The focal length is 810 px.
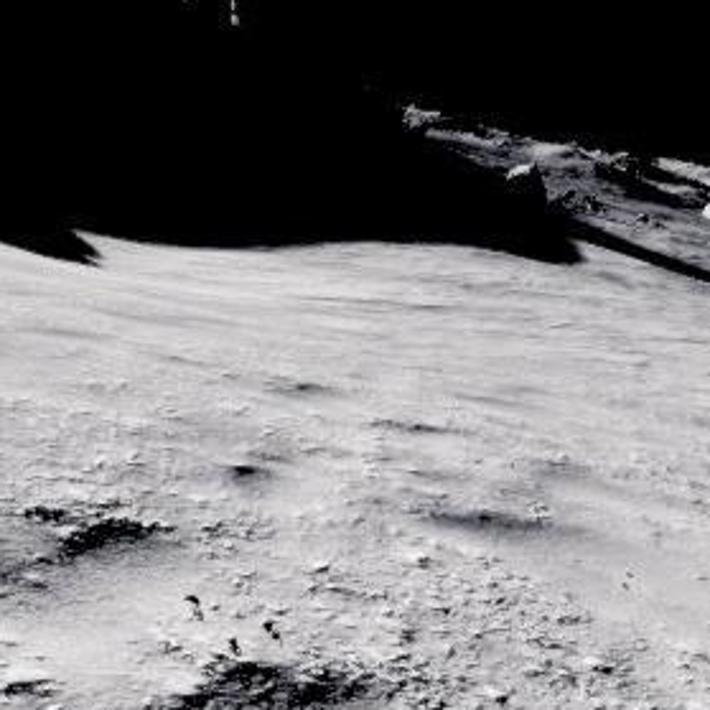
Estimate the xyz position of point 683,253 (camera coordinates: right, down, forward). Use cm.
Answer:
(2525, -847, 6801)

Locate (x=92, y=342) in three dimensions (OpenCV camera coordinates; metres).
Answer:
(-2.25, -0.12, 6.71)

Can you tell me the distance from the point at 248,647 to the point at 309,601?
0.48 m

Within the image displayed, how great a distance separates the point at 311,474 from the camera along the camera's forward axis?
16.0 feet

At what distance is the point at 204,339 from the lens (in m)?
8.81

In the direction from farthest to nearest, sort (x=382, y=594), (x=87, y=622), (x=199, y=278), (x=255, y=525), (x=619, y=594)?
(x=199, y=278)
(x=619, y=594)
(x=255, y=525)
(x=382, y=594)
(x=87, y=622)

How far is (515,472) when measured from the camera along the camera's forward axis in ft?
20.0

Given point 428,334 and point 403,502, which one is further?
point 428,334

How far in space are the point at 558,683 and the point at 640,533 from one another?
7.55 feet

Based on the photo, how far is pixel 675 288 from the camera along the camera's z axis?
52104mm

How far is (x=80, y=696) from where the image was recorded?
2.31m

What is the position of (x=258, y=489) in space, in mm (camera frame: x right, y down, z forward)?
(-535, 688, 4363)

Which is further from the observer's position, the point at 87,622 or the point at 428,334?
the point at 428,334

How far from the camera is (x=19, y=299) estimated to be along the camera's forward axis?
28.3ft

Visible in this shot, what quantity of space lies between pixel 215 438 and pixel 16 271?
31.7 feet

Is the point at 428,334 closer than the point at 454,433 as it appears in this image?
No

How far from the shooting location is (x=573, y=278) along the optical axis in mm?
43266

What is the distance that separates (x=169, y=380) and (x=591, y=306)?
2659 centimetres

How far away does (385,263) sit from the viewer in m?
36.1

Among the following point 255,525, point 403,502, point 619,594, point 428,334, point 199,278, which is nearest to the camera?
point 255,525

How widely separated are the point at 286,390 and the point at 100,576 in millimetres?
3997

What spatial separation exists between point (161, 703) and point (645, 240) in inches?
2902

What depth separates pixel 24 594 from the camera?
270 centimetres
